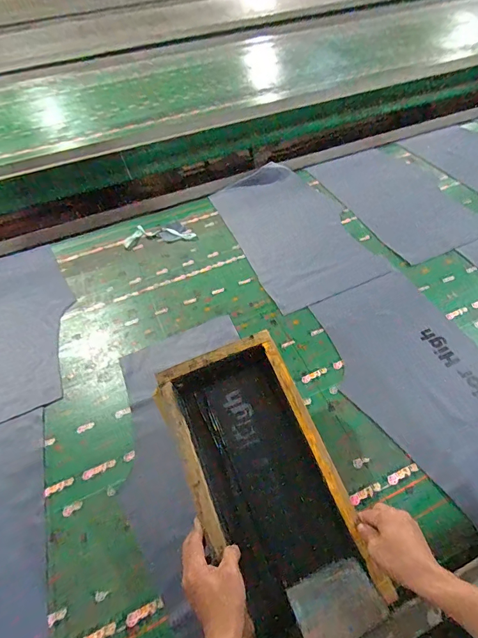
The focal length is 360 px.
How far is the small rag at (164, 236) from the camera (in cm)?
108.8
